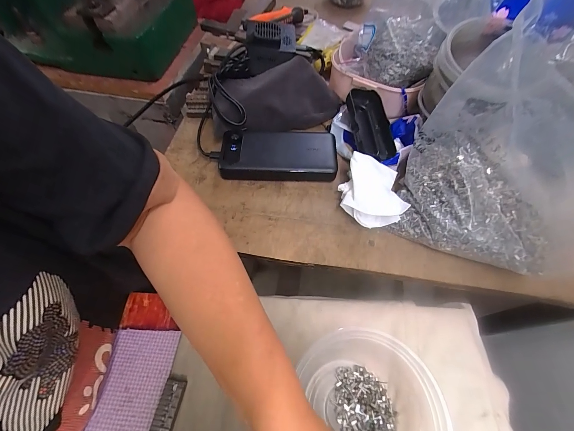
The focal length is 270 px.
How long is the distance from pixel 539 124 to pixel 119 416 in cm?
50.0

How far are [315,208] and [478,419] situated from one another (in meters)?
0.27

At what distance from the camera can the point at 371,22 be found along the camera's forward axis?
0.37m

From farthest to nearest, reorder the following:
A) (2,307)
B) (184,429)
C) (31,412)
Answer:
1. (184,429)
2. (31,412)
3. (2,307)

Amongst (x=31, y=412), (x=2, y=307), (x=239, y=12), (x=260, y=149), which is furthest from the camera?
(x=239, y=12)

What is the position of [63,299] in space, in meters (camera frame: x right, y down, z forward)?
(-0.156, 0.059, 0.190)

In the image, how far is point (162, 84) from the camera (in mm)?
513

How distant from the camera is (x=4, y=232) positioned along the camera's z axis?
157 millimetres

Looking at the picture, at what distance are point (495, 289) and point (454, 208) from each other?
10.5 cm

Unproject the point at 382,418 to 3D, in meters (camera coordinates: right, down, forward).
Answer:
(0.092, 0.194, 0.260)

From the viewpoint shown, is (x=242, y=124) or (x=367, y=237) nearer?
(x=367, y=237)

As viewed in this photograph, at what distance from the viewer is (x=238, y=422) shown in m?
0.25

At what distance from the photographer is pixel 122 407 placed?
0.26 m

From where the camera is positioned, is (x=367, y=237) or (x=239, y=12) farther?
(x=239, y=12)

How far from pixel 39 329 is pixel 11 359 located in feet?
0.06

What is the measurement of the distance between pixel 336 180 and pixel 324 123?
10.5 centimetres

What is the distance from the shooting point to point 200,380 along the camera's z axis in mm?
270

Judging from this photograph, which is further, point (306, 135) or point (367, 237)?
point (306, 135)

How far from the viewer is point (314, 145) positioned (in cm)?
36.8

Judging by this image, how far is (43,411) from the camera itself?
0.639 feet

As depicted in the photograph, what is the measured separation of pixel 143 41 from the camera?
48.4 cm

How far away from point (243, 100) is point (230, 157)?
3.52 inches

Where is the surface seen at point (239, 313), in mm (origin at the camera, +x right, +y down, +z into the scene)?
(-31, 64, 179)
